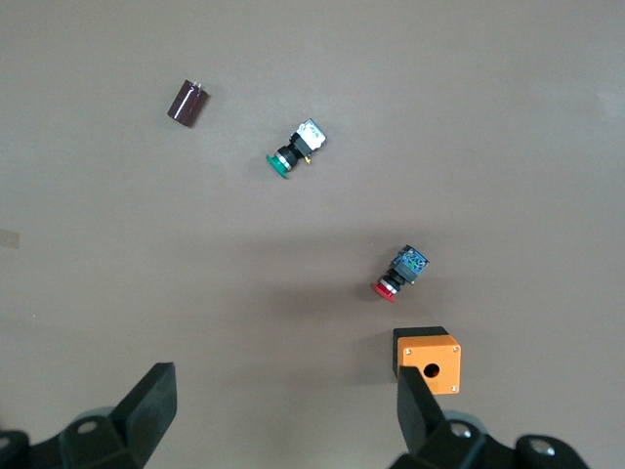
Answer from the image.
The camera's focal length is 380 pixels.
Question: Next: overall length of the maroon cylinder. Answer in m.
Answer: 0.055 meters

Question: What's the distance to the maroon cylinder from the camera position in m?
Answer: 0.476 meters

